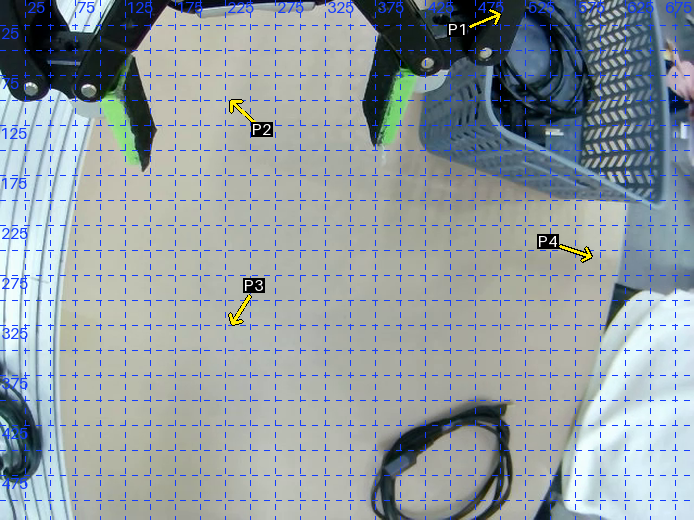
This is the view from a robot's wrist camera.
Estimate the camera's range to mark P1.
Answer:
3 inches
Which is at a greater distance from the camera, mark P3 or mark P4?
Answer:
mark P4
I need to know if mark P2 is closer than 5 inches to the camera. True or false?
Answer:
false
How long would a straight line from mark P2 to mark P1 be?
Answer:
11 inches
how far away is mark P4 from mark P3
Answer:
16 inches
